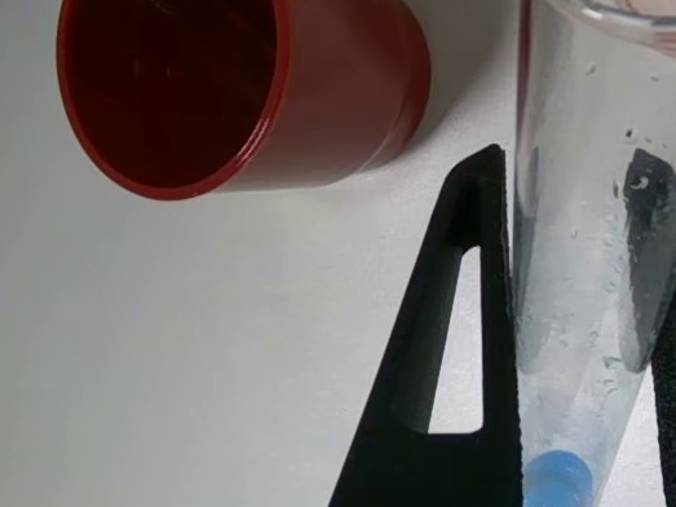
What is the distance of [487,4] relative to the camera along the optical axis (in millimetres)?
275

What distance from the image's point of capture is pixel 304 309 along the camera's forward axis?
1.087ft

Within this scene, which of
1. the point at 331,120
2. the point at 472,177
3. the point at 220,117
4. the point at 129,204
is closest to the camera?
the point at 472,177

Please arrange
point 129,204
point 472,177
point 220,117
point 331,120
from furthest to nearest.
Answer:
1. point 129,204
2. point 220,117
3. point 331,120
4. point 472,177

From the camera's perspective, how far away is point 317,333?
0.33 m

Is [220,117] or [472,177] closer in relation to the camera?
[472,177]

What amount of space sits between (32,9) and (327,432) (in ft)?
0.76

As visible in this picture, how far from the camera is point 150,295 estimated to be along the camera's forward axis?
0.38m

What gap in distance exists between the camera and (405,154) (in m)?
0.30

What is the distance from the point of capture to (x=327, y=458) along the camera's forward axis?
33.1 centimetres

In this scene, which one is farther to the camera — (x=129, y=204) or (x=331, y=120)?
(x=129, y=204)

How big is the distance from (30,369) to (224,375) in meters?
0.12

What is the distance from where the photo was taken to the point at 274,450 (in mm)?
346

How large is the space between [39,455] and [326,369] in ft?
0.56

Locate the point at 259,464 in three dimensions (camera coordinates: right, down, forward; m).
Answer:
(-0.029, 0.084, 0.351)

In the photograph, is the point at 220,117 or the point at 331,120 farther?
the point at 220,117

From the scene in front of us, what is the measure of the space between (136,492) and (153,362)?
59 millimetres

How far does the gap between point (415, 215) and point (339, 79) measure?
7.7 cm

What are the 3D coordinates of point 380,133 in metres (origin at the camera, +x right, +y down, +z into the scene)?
(0.015, -0.039, 0.273)

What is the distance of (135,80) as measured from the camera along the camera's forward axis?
0.27 m

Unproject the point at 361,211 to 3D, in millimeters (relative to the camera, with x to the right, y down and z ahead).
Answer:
(10, -16, 312)

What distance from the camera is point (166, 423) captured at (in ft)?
1.24

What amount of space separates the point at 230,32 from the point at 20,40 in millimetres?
159
